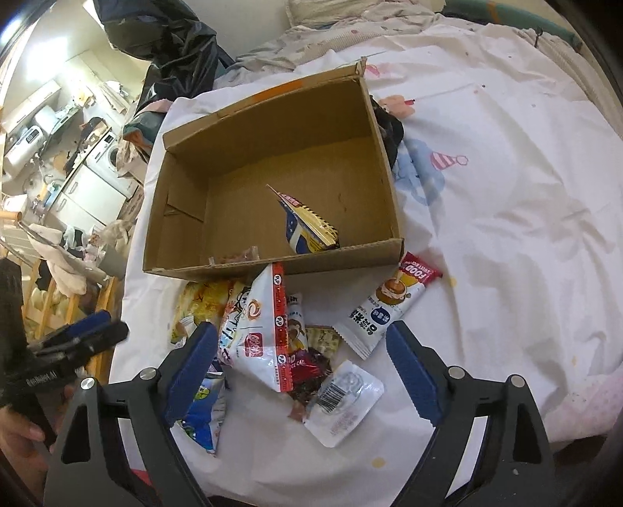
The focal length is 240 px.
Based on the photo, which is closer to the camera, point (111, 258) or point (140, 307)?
point (140, 307)

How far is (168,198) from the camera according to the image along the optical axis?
0.283m

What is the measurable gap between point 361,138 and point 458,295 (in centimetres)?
22.6

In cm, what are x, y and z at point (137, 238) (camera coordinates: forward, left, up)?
(42.6, 35.2, 4.5)

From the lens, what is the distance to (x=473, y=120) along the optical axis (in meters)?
0.235

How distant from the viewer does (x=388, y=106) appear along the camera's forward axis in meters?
0.338

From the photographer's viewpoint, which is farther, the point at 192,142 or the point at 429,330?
the point at 192,142

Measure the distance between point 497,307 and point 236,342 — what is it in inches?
8.77

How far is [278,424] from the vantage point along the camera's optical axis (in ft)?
0.610

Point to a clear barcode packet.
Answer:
(343,402)

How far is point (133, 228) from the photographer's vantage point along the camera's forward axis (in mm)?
1753

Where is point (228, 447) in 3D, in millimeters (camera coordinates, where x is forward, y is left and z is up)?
(187, 77, -197)

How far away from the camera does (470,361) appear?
14.9 cm

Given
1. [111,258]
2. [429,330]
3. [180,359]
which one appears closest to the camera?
[180,359]

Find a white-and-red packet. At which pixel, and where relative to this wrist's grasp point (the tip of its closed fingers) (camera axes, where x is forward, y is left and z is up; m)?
[265,332], offset (0.043, 0.028, -0.017)

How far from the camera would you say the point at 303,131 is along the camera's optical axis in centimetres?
27.3

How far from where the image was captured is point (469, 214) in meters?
0.206

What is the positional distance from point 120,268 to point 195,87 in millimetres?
1392
